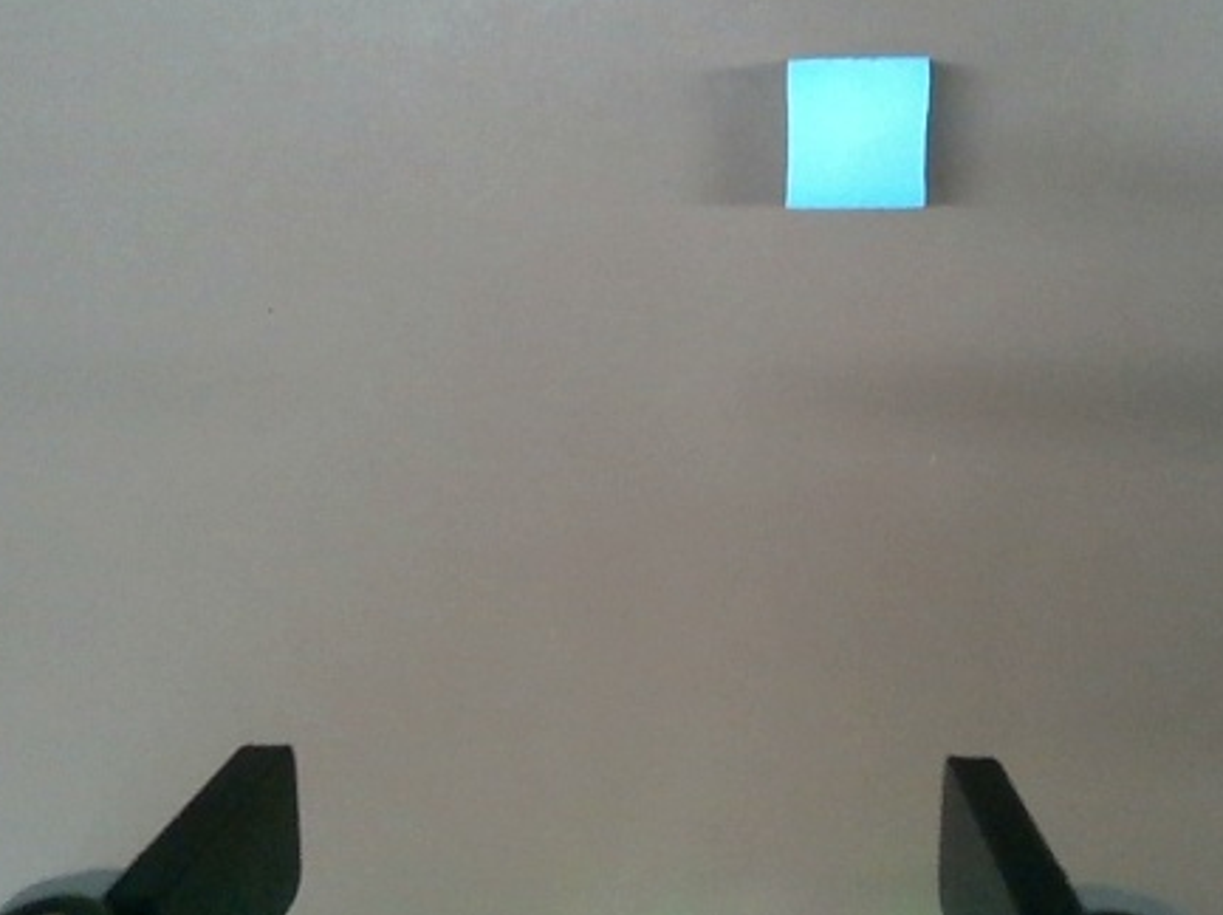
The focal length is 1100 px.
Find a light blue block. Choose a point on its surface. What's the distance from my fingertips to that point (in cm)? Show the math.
Where the fingertips would meet: at (620, 818), depth ≈ 16.4 cm
Light blue block: at (860, 111), depth ≈ 45.5 cm
Ahead = object depth - fingertip depth = 45.5 - 16.4 = 29.1 cm
Right of the fingertips ≈ 8.1 cm
Down from the fingertips ≈ -18.4 cm
Distance = √(ahead² + right² + down²) = √(29.1² + 8.1² + (-18.4)²) = 35.4 cm
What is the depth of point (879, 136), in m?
0.457
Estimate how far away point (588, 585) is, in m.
0.604
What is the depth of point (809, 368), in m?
0.551
